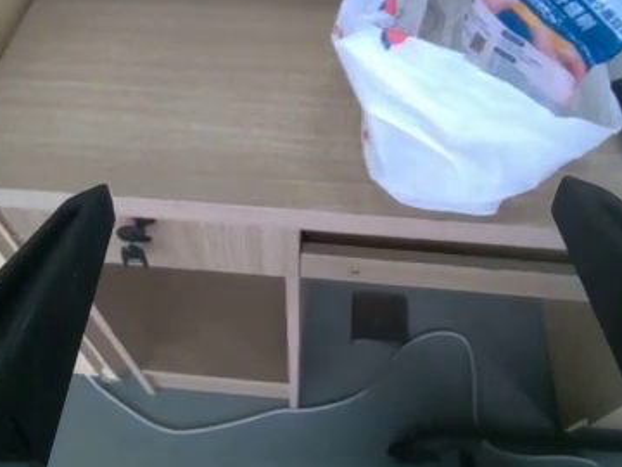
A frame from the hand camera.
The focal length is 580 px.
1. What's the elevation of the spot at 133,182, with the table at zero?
0 mm
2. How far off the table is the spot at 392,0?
80 mm
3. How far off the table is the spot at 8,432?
301 mm
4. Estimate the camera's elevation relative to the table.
386 mm
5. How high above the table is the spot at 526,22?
116 mm
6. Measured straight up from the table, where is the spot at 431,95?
98 mm
